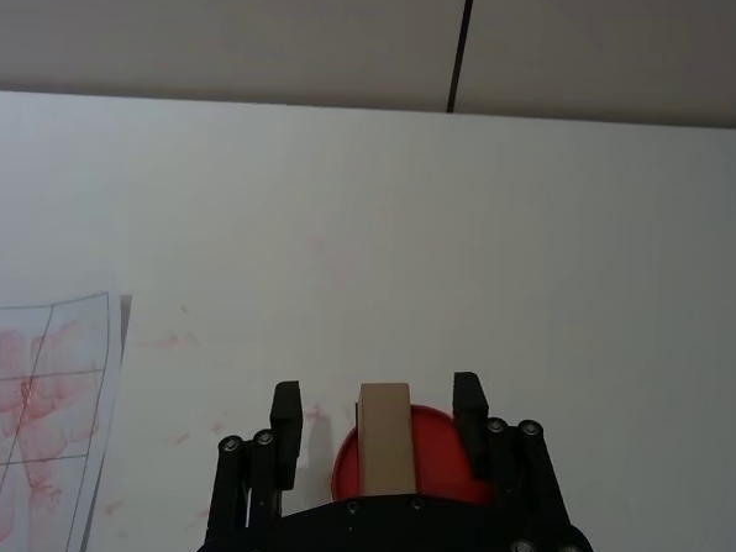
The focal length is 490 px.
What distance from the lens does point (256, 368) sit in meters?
0.237

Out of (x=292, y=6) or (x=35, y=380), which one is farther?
(x=292, y=6)

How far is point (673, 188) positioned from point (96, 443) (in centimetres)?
33.7

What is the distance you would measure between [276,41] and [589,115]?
21.3 centimetres

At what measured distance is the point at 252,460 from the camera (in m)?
0.141

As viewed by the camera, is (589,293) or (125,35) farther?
(125,35)

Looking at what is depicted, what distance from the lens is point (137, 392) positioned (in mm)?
228

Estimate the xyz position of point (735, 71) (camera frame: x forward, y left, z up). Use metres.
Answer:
(0.294, -0.223, 0.125)

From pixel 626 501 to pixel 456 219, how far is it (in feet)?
0.522

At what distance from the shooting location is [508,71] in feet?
1.002

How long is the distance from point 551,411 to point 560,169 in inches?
5.78

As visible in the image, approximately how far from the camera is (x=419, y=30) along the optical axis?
0.286 meters

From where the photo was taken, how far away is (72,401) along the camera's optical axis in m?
0.224

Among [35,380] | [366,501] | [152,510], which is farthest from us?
[35,380]

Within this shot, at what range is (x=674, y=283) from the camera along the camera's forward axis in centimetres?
26.3

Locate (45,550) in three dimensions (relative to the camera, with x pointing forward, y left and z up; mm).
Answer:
(193, 129, -110)

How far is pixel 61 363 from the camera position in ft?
0.763

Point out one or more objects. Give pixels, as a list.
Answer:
- stamp (385, 440)
